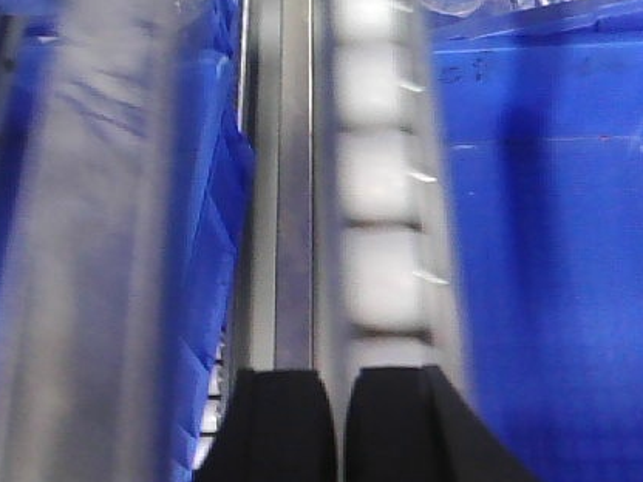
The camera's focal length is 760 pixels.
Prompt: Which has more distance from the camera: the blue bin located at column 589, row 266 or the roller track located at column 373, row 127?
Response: blue bin

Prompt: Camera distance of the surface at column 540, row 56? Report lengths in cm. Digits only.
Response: 71.3

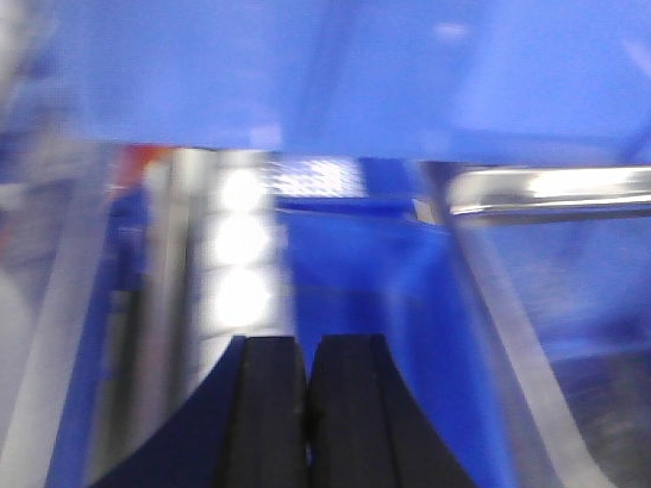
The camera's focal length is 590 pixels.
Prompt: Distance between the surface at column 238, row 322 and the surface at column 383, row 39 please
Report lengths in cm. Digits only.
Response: 14.5

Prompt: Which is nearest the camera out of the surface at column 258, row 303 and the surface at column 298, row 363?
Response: surface at column 298, row 363

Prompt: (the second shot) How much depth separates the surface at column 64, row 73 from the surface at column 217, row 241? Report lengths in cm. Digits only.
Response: 6.4

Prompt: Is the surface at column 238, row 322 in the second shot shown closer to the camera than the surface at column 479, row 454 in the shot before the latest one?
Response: No

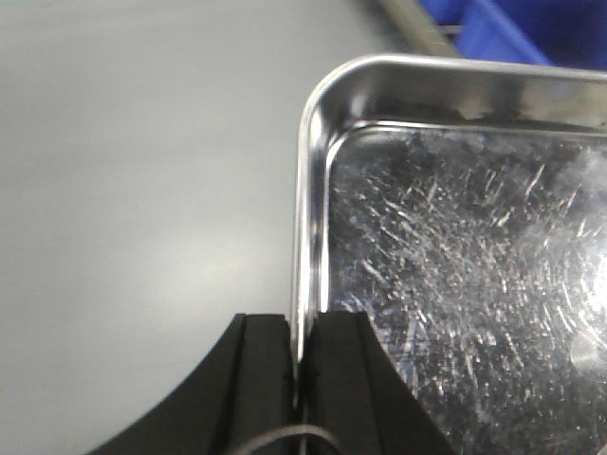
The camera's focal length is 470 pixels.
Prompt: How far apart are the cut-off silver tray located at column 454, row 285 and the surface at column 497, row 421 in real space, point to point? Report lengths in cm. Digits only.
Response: 4.0

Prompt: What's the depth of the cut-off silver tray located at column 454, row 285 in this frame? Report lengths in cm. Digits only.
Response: 15.0

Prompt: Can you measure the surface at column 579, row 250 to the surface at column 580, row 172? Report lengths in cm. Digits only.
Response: 3.3

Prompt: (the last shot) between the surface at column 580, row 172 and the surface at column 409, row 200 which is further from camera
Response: surface at column 580, row 172

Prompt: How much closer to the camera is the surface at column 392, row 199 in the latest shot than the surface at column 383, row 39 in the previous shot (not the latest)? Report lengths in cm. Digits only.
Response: 10.2

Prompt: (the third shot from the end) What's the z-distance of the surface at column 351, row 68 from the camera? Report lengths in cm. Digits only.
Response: 27.2

